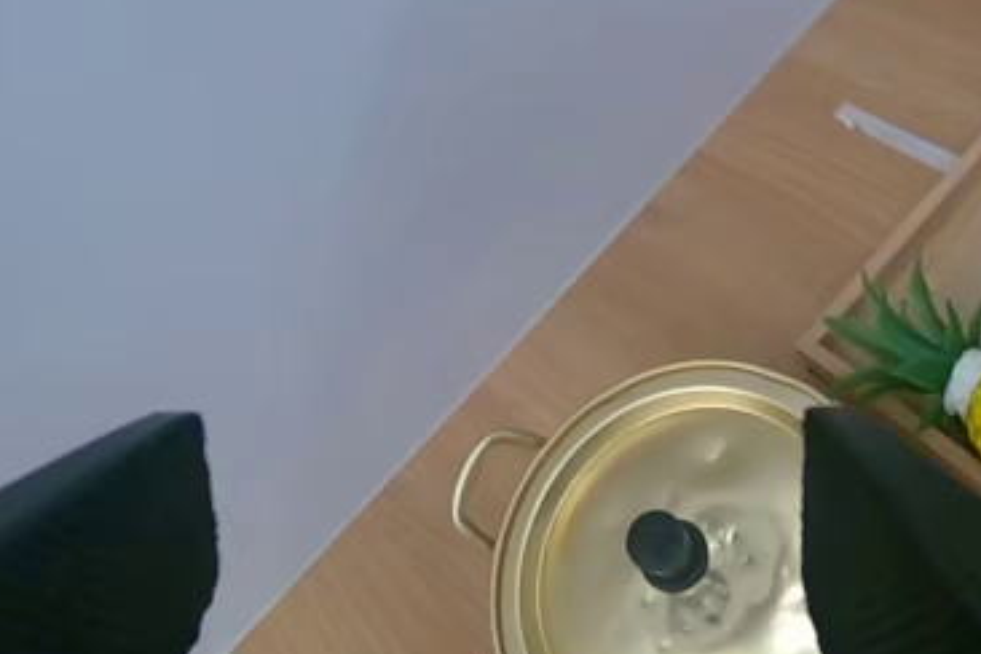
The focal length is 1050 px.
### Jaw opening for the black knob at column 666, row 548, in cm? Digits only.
3.5

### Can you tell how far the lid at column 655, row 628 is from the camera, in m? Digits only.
0.396

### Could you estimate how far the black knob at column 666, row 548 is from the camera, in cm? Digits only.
38.5

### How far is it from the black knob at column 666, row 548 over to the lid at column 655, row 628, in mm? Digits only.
37

